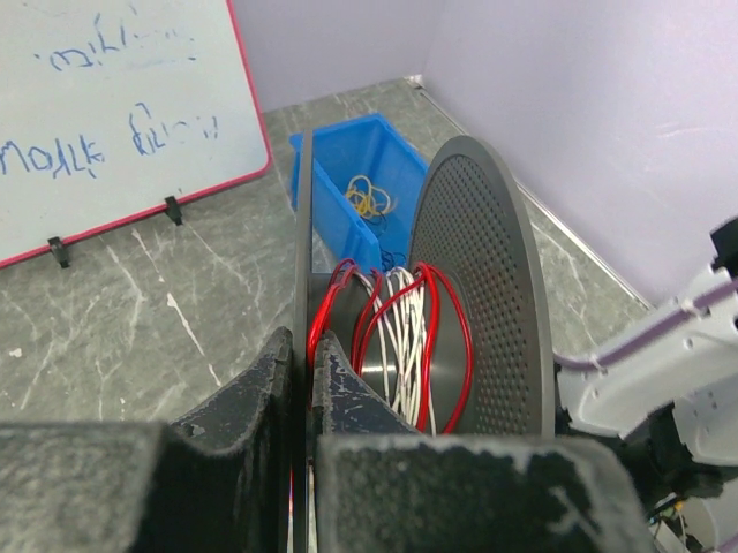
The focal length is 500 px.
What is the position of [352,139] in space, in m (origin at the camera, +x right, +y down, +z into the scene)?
(-0.026, -0.200, 0.732)

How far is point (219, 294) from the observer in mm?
631

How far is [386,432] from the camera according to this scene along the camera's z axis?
7.6 cm

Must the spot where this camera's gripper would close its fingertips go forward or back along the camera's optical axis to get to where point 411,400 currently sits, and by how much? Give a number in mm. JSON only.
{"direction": "forward", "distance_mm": 32}

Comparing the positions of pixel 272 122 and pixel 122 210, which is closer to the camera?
pixel 122 210

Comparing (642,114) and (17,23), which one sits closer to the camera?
(17,23)

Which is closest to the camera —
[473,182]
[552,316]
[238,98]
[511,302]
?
[511,302]

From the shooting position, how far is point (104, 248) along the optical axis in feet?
2.069

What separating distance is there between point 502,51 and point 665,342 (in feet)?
2.192

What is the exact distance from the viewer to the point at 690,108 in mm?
689

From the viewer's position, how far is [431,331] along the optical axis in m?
0.182

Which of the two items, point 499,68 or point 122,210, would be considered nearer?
point 122,210

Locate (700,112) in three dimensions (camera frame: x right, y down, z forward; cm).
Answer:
(43.1, -21.5, 68.2)

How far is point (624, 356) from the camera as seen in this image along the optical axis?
40.0cm

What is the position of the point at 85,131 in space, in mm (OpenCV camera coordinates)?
(-345, -176, 577)

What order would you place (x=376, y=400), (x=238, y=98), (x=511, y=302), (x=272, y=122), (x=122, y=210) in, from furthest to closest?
(x=272, y=122), (x=238, y=98), (x=122, y=210), (x=511, y=302), (x=376, y=400)

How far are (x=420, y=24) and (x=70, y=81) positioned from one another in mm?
628

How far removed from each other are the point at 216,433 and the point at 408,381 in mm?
115

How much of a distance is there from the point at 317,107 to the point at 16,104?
48.9 centimetres

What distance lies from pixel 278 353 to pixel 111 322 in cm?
54.3

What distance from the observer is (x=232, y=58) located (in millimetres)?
656

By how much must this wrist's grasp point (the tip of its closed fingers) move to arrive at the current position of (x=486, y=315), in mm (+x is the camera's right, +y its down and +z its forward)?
(56, -6, 20)

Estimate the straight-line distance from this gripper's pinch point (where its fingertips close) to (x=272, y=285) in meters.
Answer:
0.521

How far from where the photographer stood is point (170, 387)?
54.8 centimetres

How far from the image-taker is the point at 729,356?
0.352m

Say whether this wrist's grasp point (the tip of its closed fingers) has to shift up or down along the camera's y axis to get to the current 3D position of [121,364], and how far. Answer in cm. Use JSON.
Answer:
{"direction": "down", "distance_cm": 8.3}

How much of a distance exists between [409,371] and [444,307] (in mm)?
27
